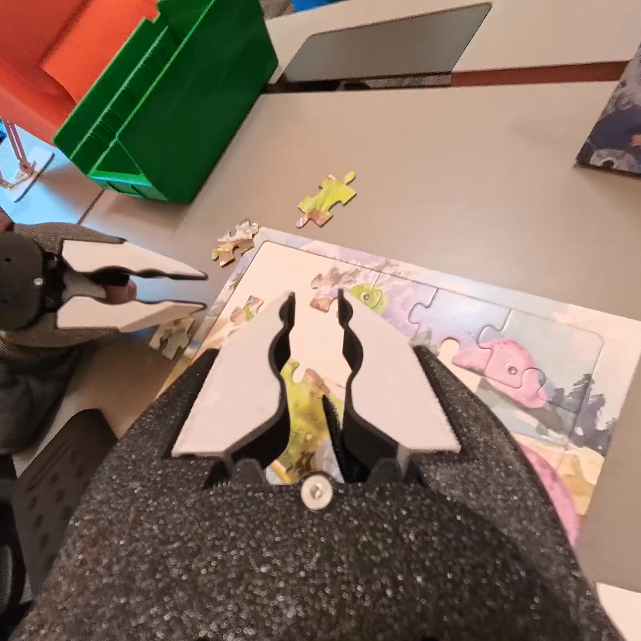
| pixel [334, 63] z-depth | 34.9 cm |
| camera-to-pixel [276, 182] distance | 31.2 cm |
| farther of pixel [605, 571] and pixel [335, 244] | pixel [335, 244] |
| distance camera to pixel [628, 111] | 15.4 cm |
